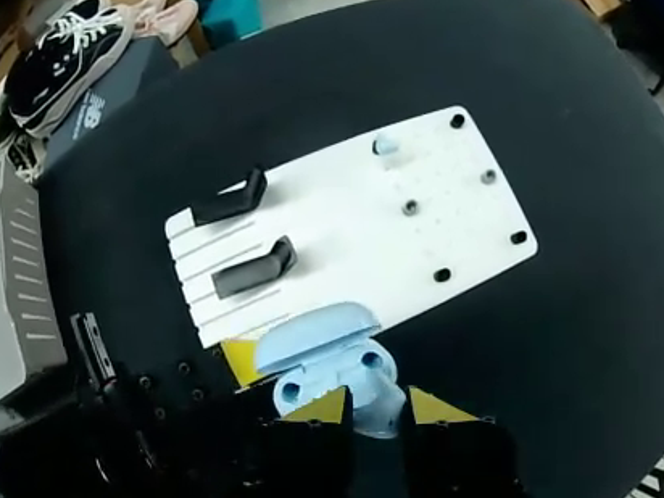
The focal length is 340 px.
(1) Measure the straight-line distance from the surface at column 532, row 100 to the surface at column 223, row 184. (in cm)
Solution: 33.3
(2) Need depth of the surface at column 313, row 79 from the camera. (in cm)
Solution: 31.1
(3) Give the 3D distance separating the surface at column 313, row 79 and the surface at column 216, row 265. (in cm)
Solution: 20.0
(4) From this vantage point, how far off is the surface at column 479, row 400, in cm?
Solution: 25.0
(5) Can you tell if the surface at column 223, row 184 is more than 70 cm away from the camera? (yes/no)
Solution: No.
